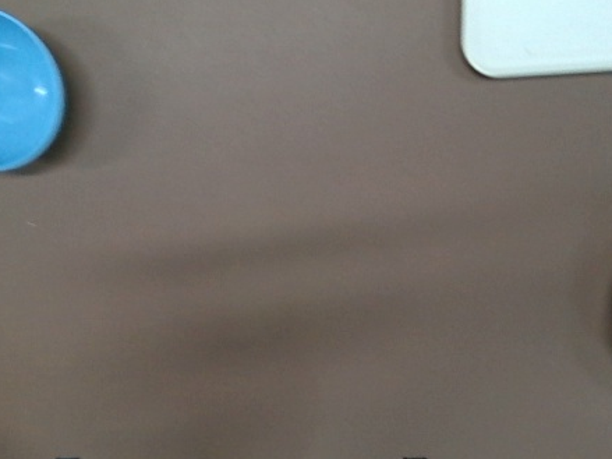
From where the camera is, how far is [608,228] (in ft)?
1.886

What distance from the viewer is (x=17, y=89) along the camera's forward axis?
0.492m

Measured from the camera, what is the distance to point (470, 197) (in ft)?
1.826

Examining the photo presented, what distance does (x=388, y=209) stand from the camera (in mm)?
553

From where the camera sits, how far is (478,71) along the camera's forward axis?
53.2cm

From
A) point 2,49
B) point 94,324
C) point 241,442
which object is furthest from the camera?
point 241,442

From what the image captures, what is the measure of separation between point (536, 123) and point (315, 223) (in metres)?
0.237

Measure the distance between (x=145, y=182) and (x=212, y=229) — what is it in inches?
3.15

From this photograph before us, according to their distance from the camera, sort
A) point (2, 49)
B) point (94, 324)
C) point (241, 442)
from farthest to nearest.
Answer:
point (241, 442) → point (94, 324) → point (2, 49)

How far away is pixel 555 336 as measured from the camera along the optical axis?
595 millimetres

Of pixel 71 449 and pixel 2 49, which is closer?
pixel 2 49

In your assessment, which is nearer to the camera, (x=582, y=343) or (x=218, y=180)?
(x=218, y=180)

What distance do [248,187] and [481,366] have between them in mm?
320

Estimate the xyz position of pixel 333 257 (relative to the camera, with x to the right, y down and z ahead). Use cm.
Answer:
(2.8, 2.9, 55.7)

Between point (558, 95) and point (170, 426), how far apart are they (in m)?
0.527

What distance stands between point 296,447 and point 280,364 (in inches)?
4.08

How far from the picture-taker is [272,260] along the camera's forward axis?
0.553 meters

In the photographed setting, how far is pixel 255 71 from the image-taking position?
0.517m

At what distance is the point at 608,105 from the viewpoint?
0.550 m

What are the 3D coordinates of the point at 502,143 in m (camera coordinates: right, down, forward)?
(0.193, -0.085, 0.549)

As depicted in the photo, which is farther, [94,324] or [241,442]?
[241,442]

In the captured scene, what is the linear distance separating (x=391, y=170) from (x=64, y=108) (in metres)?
0.320

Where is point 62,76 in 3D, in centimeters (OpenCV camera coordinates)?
(-22.9, -14.4, 50.3)
